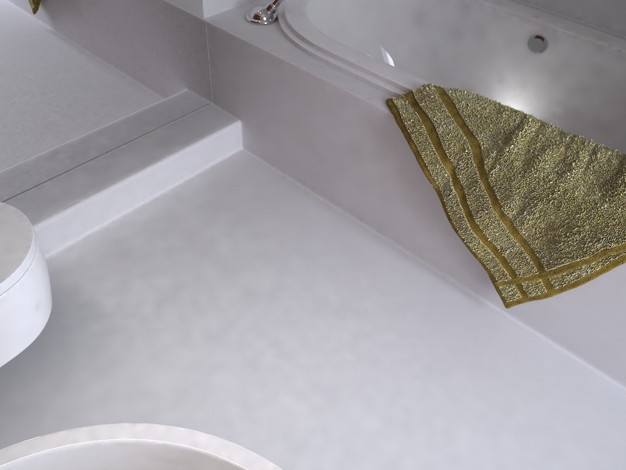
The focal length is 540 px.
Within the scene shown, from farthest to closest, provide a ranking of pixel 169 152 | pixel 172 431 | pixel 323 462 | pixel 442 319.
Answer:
pixel 169 152 → pixel 442 319 → pixel 323 462 → pixel 172 431

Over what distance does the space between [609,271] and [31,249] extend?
4.31 feet

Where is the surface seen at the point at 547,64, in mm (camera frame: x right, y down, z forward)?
(868, -631, 2008)

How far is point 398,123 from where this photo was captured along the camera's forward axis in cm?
150

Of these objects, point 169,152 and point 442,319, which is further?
point 169,152

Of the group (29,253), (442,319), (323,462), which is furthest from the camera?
(442,319)

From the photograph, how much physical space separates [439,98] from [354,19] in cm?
90

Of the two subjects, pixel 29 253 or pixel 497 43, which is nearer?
pixel 29 253

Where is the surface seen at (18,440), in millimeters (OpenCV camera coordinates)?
(-689, 481, 1269)

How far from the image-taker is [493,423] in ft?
4.48

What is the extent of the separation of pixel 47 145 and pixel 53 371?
2.28 ft

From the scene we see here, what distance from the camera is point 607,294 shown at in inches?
53.1

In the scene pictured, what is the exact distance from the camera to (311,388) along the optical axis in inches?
55.3

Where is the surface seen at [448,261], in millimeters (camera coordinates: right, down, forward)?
(417, 82, 1669)

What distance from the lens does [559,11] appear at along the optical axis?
2079 millimetres

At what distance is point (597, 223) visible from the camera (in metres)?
1.24

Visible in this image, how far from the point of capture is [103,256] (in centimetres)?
169

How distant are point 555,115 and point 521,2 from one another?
1.59 ft

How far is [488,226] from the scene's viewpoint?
55.7 inches

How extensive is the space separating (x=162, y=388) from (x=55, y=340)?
339 millimetres

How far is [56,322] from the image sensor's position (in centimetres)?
151

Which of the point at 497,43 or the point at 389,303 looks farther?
the point at 497,43

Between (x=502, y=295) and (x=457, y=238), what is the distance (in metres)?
0.20
